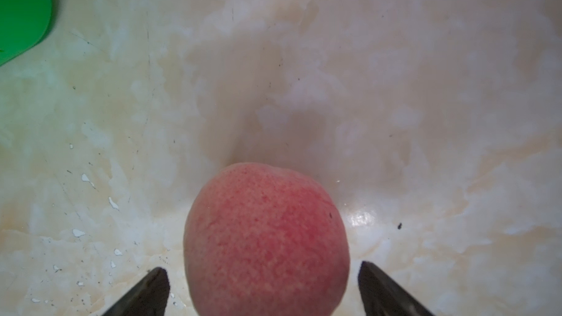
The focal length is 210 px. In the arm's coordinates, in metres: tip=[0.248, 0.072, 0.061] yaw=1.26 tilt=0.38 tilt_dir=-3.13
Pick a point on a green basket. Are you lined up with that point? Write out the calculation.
Green basket: pixel (26, 22)
Going straight down, the gripper lands at: (265, 278)
Offset right in the image ≈ -0.153 m
Offset up in the image ≈ 0.126 m
Image right, in the arm's axes = (cos(yaw), sin(yaw)) = (cos(1.26), sin(1.26)) = (0.306, 0.952)
Image up, in the arm's axes = (-sin(yaw), cos(yaw)) = (-0.952, 0.306)
Move = offset right × image right + offset up × image up = -0.153 × (0.306, 0.952) + 0.126 × (-0.952, 0.306) = (-0.167, -0.107) m
Target = tip + move = (0.248, 0.072) + (-0.167, -0.107) = (0.081, -0.035) m
Length of the move = √((-0.167)² + (-0.107)²) = 0.198 m
Lined up (within 0.02 m)? 0.198 ≥ 0.02, so no
